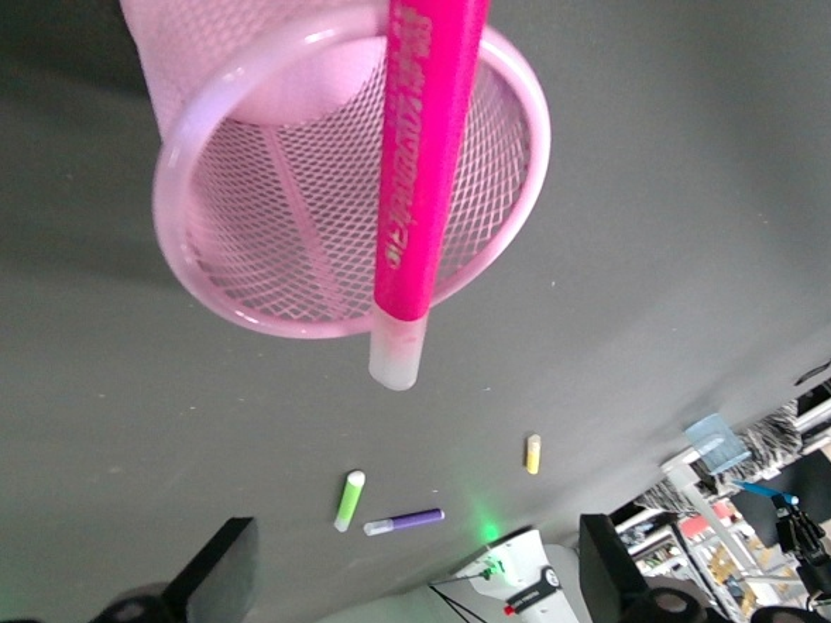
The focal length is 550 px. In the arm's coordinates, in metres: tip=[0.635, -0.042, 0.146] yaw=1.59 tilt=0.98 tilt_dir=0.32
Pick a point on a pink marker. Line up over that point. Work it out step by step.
Pink marker: at (433, 35)
Going straight down, the gripper lands at: (286, 226)
Error right in the picture ≈ 0.027 m
Error up in the picture ≈ 0.127 m
Picture right, in the arm's axes = (cos(yaw), sin(yaw)) = (cos(1.59), sin(1.59)) = (-0.019, 1.000)
Picture up, in the arm's axes = (-sin(yaw), cos(yaw)) = (-1.000, -0.019)
Move = error right × picture right + error up × picture up = 0.027 × (-0.019, 1.000) + 0.127 × (-1.000, -0.019) = (-0.128, 0.025) m
Goal = tip + move = (0.635, -0.042) + (-0.128, 0.025) = (0.507, -0.017) m
Distance to move = √((-0.128)² + 0.025²) = 0.130 m
Lined up before moving (within 0.02 m)? 0.130 ≥ 0.02, so no
